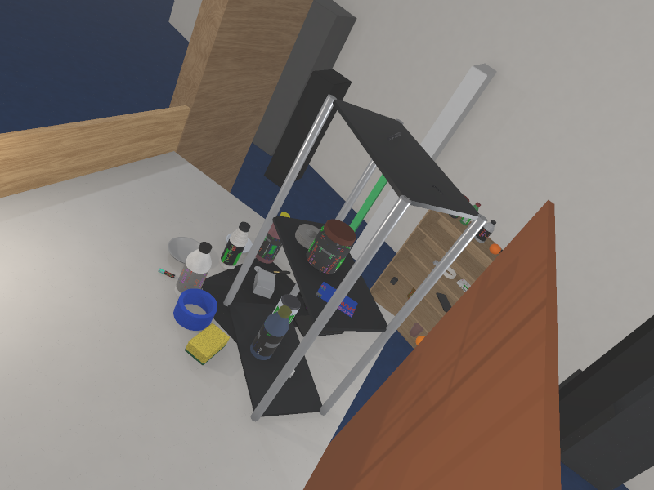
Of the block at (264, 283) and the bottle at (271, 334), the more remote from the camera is the block.
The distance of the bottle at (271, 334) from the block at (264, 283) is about 258 mm.
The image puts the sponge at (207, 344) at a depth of 1083 mm.
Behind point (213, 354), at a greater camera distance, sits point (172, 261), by 183 mm.
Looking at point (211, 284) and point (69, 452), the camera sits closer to point (69, 452).
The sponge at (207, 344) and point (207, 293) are 149 mm apart.
